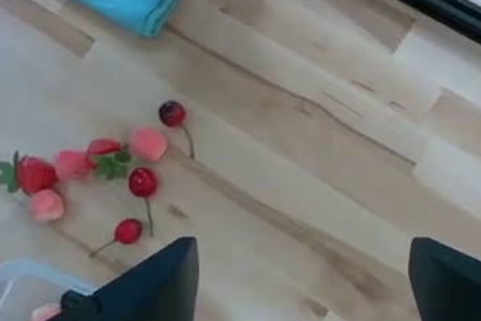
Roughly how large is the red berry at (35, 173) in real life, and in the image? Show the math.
Real span ≈ 3.3 cm
Edges: (29, 155), (41, 190)
Span in pixels = √((41 − 29)² + (190 − 155)²) = 37 px
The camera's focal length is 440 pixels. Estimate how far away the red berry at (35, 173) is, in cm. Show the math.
Depth = focal length × real span / span in pixels = 440 × 3.3 / 37 = 39.2 cm
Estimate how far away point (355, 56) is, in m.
0.405
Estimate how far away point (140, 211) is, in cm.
39.1
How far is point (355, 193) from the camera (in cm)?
38.2
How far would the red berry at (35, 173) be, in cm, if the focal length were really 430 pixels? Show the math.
Depth = focal length × real span / span in pixels = 430 × 3.3 / 37 = 38.4 cm
